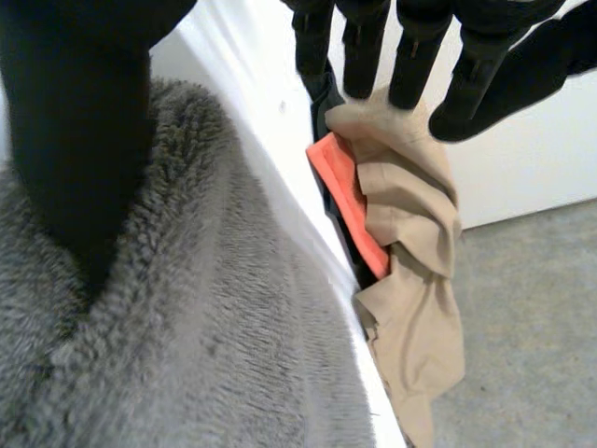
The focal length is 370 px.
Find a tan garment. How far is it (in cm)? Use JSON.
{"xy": [409, 312], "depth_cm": 48.1}
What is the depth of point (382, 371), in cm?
43.6
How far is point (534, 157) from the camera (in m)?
0.74
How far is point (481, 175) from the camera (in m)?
0.78
